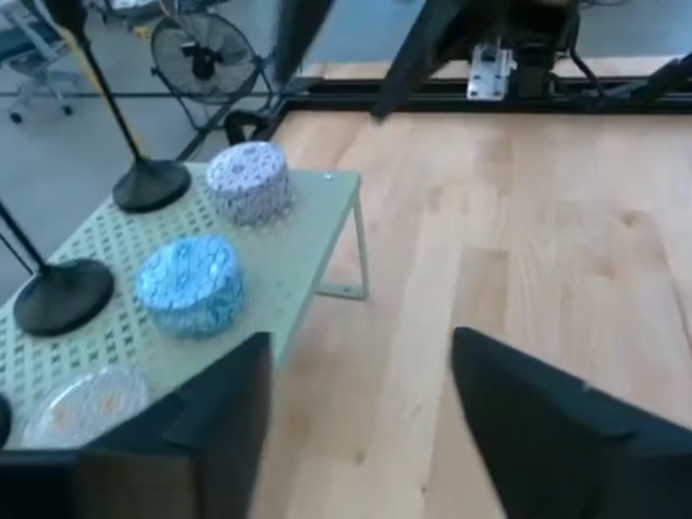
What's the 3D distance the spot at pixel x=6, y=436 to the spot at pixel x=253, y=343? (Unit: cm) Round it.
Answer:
23 cm
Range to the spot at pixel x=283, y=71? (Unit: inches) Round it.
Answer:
9 in
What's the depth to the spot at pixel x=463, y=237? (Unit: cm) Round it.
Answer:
51 cm
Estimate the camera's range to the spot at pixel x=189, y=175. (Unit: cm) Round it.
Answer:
40 cm
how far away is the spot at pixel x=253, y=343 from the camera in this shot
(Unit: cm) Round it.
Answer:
10 cm
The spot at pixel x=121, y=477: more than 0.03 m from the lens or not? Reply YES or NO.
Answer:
YES
